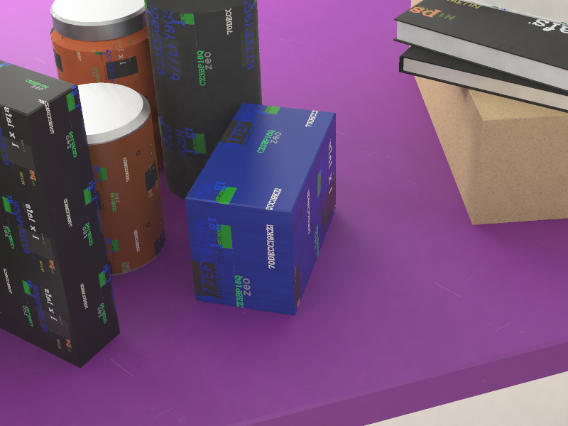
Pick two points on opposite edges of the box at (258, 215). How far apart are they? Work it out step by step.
Real size ≈ 14.0 cm
Endpoints: (244, 307), (275, 106)
Size in the image = sqrt((275 - 244)^2 + (307 - 106)^2) = 203 px
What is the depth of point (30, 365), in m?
0.59
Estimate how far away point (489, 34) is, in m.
0.68
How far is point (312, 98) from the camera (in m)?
0.85
